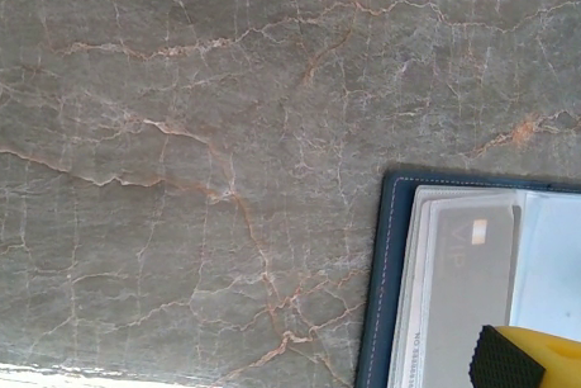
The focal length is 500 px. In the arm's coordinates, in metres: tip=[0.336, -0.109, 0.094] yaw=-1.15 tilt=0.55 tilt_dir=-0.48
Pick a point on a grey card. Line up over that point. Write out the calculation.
Grey card: pixel (470, 284)
Going straight down, the gripper lands at: (125, 241)
Offset right in the picture ≈ 0.151 m
Offset up in the picture ≈ -0.036 m
Picture right, in the arm's axes = (cos(yaw), sin(yaw)) = (cos(-1.15), sin(-1.15)) = (0.408, -0.913)
Picture up, in the arm's axes = (-sin(yaw), cos(yaw)) = (0.913, 0.408)
Move = offset right × picture right + offset up × picture up = 0.151 × (0.408, -0.913) + (-0.036) × (0.913, 0.408) = (0.029, -0.153) m
Target = tip + move = (0.336, -0.109) + (0.029, -0.153) = (0.365, -0.262) m
Length of the move = √(0.029² + (-0.153)²) = 0.156 m
Lined up to begin with (within 0.02 m)? 0.156 ≥ 0.02, so no
